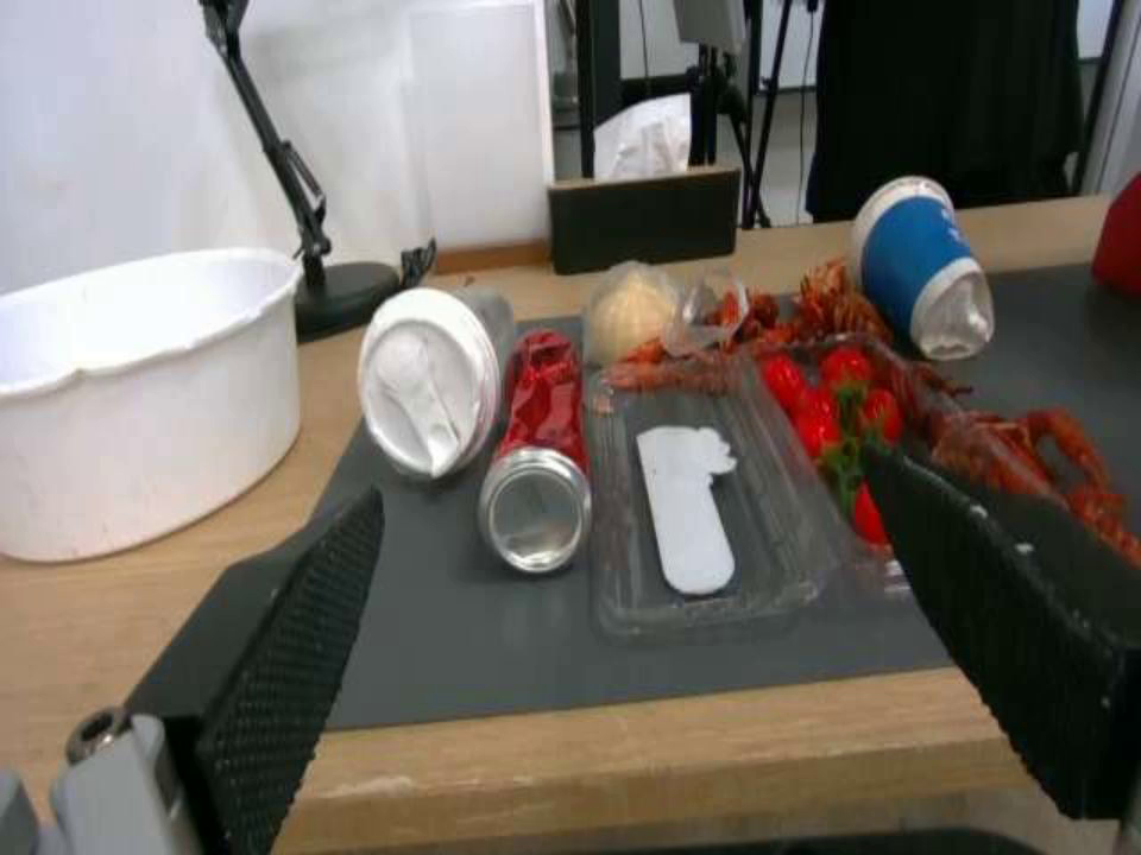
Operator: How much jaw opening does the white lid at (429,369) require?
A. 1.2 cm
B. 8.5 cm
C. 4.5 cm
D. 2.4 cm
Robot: B
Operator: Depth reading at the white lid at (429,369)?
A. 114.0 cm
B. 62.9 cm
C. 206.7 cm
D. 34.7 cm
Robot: D
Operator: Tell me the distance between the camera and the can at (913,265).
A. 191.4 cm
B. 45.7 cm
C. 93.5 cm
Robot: B
